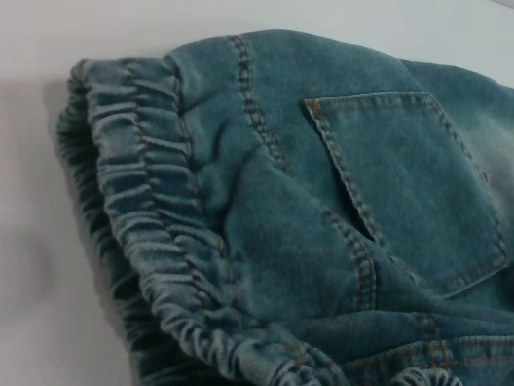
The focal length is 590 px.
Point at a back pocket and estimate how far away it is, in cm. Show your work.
Pixel: (414, 181)
Edges: (374, 93), (462, 289)
Size in the image = sqrt((462 - 374)**2 + (289 - 93)**2) = 215 px
Real size ~ 11.7 cm
Depth = focal length * real size / size in the image = 590 * 11.7 / 215 = 32.1 cm
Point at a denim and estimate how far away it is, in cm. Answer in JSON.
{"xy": [314, 210], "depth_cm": 24.9}
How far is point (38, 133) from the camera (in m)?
0.224
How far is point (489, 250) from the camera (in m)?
0.337
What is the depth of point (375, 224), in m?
0.291
